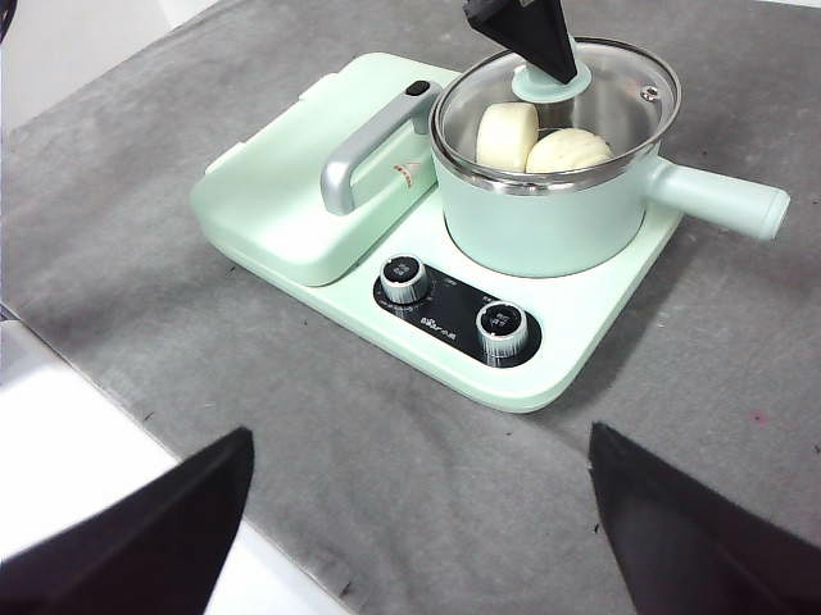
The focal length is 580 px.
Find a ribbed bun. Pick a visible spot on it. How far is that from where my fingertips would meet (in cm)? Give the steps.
Where the fingertips would meet: at (425, 444), depth ≈ 12.3 cm
Ribbed bun: at (571, 150), depth ≈ 39.0 cm
Ahead = object depth − fingertip depth = 39.0 − 12.3 = 26.7 cm
Right of the fingertips ≈ 10.0 cm
Down from the fingertips ≈ -13.4 cm
Straight-line distance = √(ahead² + right² + down²) = √(26.7² + 10.0² + (-13.4)²) = 31.5 cm
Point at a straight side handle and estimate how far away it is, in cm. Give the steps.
Location: (719, 197)
Edges: (710, 222), (722, 176)
Span in the image = √((722 − 710)² + (222 − 176)²) = 48 px
Physical span ≈ 2.8 cm
Depth = focal length × physical span ÷ span in the image = 580 × 2.8 ÷ 48 = 33.8 cm
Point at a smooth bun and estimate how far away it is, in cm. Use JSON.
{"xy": [507, 135], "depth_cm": 41.3}
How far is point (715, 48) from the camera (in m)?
0.649
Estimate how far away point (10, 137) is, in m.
0.779
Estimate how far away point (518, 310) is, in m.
0.380
